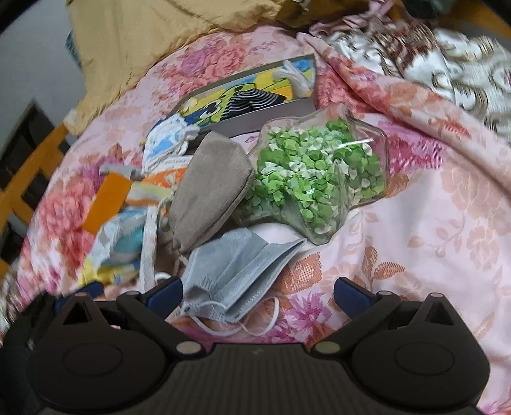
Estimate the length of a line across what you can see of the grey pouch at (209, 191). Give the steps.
Physical span ≈ 12.8 cm
Endpoints: (172, 256), (237, 143)
Apparent span = sqrt((237 - 172)^2 + (256 - 143)^2) = 130 px
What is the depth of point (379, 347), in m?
0.05
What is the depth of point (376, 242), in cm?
17.0
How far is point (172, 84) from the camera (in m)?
0.64
